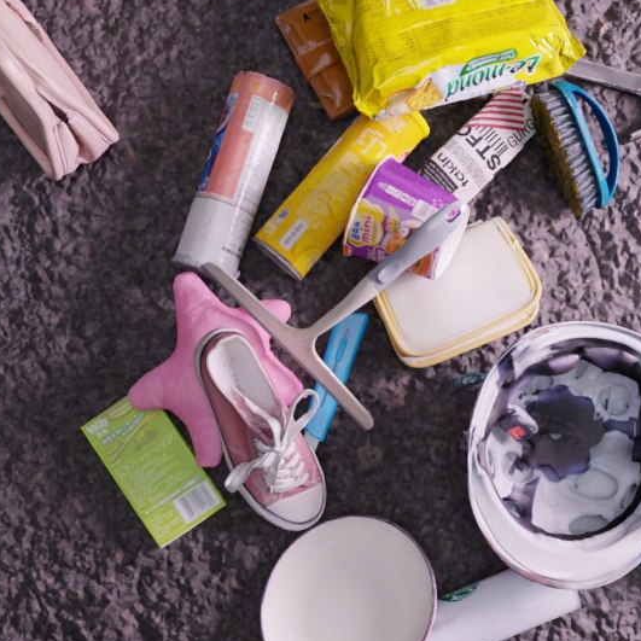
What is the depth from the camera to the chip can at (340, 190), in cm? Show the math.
Edge pixels: (414, 112), (278, 265)
Real span across the view ≈ 21.7 cm
Span in pixels = √((414 − 278)² + (265 − 112)²) = 205 px
Focal length ≈ 1110 px
Depth = focal length × real span ÷ span in pixels = 1110 × 21.7 ÷ 205 = 117.5 cm
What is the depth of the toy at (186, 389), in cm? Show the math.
Edge pixels: (274, 299), (205, 468)
Real span across the view ≈ 19.2 cm
Span in pixels = √((274 − 205)² + (468 − 299)²) = 183 px
Depth = focal length × real span ÷ span in pixels = 1110 × 19.2 ÷ 183 = 116.5 cm
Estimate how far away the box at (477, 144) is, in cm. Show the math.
Edge pixels: (529, 95), (443, 188)
Real span across the view ≈ 13.4 cm
Span in pixels = √((529 − 443)² + (188 − 95)²) = 127 px
Depth = focal length × real span ÷ span in pixels = 1110 × 13.4 ÷ 127 = 117.1 cm
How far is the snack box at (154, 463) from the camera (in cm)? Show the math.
Edge pixels: (112, 404), (195, 526)
Real span across the view ≈ 15.7 cm
Span in pixels = √((195 − 112)² + (526 − 404)²) = 148 px
Depth = focal length × real span ÷ span in pixels = 1110 × 15.7 ÷ 148 = 117.8 cm
